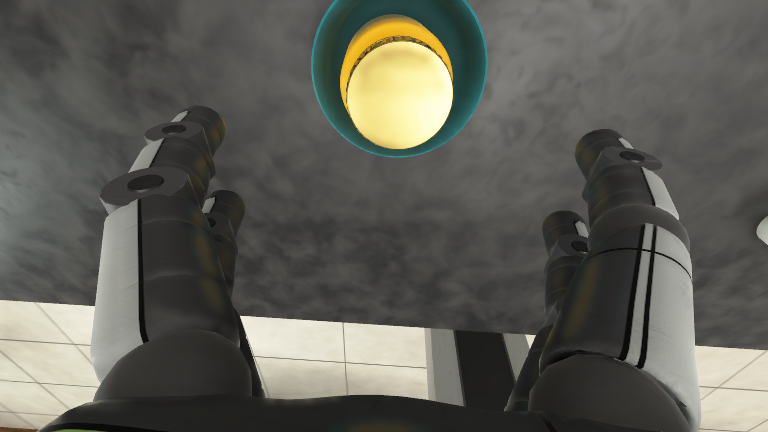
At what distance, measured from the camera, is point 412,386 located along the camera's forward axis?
2.274 m

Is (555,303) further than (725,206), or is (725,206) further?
(725,206)

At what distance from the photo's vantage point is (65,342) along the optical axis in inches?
84.50

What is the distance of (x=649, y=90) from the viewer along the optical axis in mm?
324

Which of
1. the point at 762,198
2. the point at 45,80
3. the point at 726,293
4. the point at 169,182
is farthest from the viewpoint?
the point at 726,293

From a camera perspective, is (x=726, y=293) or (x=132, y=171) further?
(x=726, y=293)

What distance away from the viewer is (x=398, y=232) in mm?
447

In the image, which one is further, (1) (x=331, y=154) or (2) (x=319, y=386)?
(2) (x=319, y=386)

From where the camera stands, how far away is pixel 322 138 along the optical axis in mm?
370

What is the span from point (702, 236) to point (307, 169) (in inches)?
20.38

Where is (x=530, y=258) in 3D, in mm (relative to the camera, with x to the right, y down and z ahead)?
(209, 61, 464)

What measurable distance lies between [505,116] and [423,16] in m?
0.132

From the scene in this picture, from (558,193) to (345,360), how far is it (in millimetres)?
2022

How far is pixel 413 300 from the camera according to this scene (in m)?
0.531

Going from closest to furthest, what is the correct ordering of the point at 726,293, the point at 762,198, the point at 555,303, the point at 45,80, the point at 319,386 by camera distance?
1. the point at 555,303
2. the point at 45,80
3. the point at 762,198
4. the point at 726,293
5. the point at 319,386

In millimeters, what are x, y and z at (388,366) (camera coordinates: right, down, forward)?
(29, 985, 2132)

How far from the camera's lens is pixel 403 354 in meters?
2.039

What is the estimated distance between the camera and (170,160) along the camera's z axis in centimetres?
8.5

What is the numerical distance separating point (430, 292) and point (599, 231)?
0.456m

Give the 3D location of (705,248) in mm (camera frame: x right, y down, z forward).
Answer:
(432, 44, 438)

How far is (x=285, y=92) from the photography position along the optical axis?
342 millimetres

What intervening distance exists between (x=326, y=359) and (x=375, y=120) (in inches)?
85.05

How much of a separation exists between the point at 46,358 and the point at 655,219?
3.433 metres
